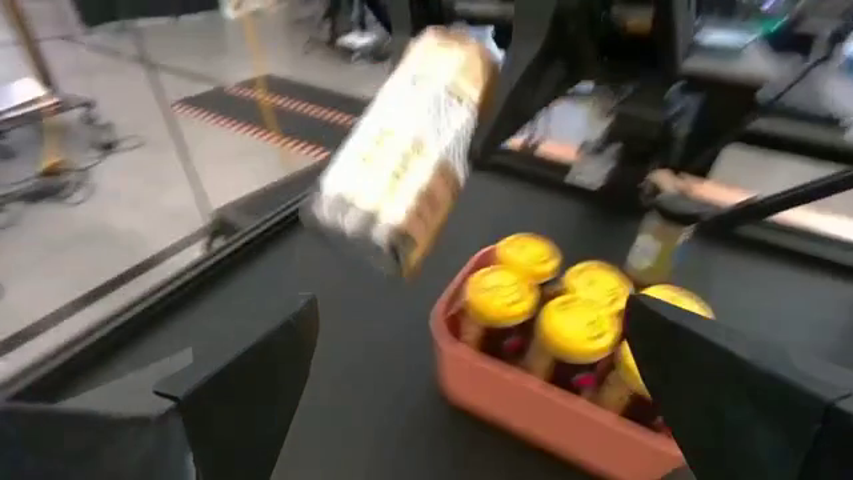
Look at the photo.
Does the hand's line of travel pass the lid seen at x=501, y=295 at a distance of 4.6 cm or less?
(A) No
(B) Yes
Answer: (A) No
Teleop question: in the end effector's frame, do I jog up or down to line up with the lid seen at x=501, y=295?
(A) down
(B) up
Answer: (A) down
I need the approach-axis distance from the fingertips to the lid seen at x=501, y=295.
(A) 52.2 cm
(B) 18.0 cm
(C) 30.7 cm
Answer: (B) 18.0 cm
